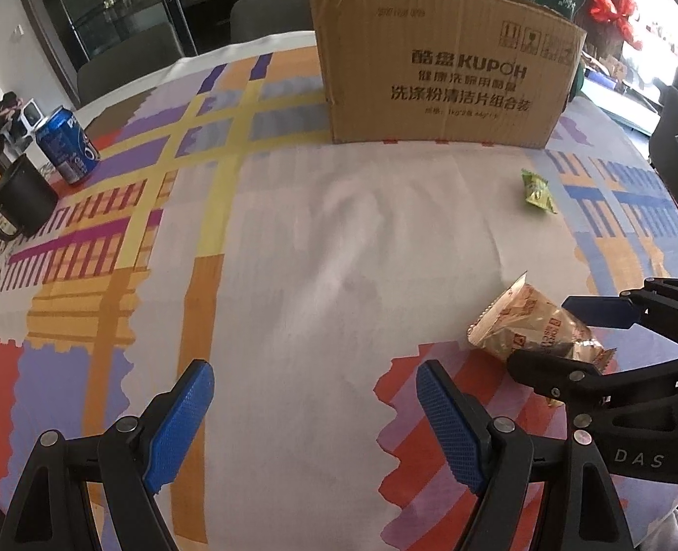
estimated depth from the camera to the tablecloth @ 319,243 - 20.6cm
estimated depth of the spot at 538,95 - 19.5cm
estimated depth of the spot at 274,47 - 45.8cm
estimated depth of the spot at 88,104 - 52.3cm
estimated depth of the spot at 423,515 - 11.8cm
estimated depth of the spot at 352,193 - 22.8cm
